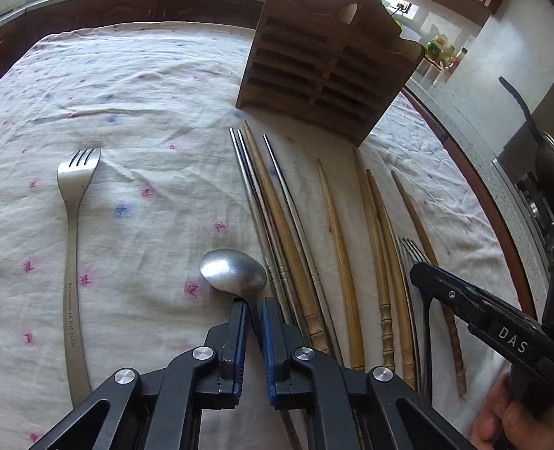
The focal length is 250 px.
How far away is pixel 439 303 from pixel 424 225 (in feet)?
0.275

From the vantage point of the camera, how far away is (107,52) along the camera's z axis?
0.229 metres

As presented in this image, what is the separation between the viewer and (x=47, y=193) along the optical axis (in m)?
0.112

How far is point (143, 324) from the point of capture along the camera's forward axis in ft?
0.333

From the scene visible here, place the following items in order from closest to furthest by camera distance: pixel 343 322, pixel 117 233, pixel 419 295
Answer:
pixel 117 233 < pixel 343 322 < pixel 419 295

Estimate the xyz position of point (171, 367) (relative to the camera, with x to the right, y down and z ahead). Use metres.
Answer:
(-0.032, 0.044, 0.066)

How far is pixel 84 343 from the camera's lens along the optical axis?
0.275 feet

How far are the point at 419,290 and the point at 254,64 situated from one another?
234 millimetres

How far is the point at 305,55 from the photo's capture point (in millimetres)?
184

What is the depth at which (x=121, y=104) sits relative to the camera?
0.176 m

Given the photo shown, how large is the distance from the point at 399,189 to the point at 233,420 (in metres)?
0.252

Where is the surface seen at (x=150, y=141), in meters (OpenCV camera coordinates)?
(-0.091, -0.063, 0.164)

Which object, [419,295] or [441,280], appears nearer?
[441,280]

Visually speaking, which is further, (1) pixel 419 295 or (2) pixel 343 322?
(1) pixel 419 295

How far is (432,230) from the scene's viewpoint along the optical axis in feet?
0.769

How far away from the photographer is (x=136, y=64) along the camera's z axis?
22.2 cm

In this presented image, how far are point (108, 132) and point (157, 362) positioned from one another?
167 millimetres

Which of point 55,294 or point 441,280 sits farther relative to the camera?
point 441,280

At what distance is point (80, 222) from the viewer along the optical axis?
0.371 ft

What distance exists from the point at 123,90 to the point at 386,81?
0.249 meters

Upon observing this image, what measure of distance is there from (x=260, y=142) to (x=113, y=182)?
11.9 cm

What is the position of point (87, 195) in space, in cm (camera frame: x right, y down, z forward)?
(-11.4, -2.0, 12.3)

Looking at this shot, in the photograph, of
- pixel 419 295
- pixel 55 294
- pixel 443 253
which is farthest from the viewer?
pixel 443 253
